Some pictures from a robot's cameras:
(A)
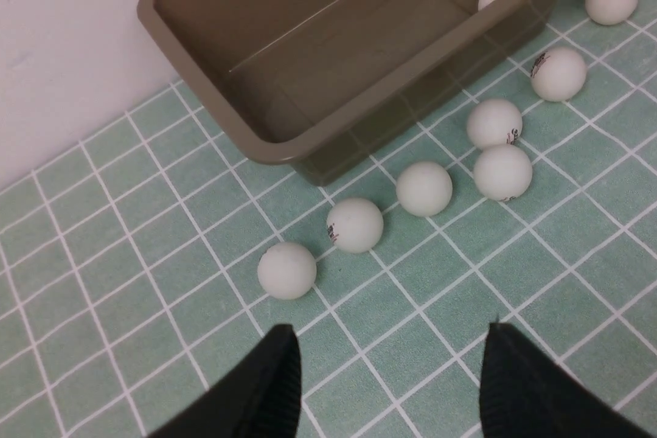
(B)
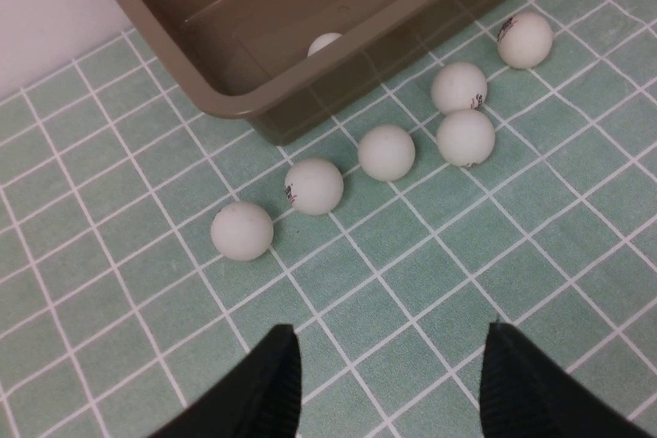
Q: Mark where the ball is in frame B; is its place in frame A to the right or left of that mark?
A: right
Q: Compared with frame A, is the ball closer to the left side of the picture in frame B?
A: yes
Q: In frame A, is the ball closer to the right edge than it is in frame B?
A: yes
